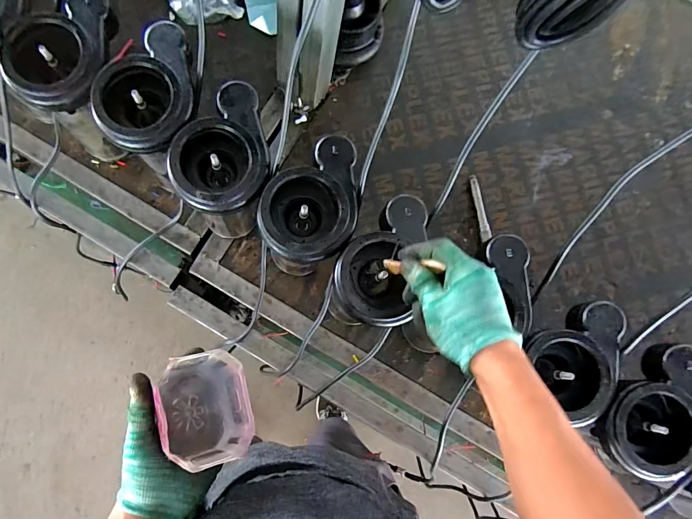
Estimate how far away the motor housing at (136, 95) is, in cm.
48.4
